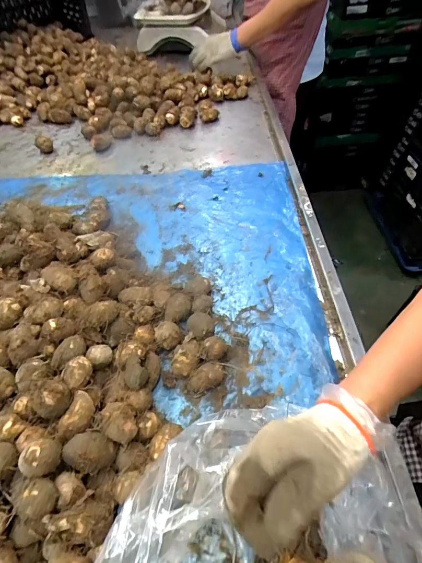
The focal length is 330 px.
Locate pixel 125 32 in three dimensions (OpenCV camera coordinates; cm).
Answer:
(-30.6, -89.3, 118.8)

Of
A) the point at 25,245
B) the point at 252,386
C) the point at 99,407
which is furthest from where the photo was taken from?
the point at 25,245

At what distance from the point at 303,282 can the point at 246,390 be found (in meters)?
0.217

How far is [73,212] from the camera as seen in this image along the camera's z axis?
2.341 feet

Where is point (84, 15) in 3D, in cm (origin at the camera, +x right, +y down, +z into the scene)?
(-45.9, -96.9, 120.9)

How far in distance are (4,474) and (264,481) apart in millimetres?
280

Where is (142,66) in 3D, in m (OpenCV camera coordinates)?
(-0.213, -0.674, 1.038)

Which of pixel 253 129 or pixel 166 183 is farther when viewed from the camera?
pixel 253 129

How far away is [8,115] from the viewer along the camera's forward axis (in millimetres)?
939

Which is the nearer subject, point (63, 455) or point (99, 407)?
point (63, 455)

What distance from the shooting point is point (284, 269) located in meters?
0.599

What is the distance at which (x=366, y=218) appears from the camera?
162.5cm

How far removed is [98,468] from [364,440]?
0.292 m

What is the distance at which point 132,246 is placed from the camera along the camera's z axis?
63.4cm

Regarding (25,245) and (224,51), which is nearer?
(25,245)

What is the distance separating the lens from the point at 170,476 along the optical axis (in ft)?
1.024

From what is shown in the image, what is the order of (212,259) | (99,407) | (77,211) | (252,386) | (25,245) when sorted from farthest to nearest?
(77,211)
(212,259)
(25,245)
(252,386)
(99,407)

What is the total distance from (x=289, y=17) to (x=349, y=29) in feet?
1.428

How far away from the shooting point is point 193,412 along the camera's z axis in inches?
18.14

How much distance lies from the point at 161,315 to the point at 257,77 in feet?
2.729

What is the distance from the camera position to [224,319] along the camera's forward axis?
0.544 m

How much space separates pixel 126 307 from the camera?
0.538m

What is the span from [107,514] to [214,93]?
98.0 cm
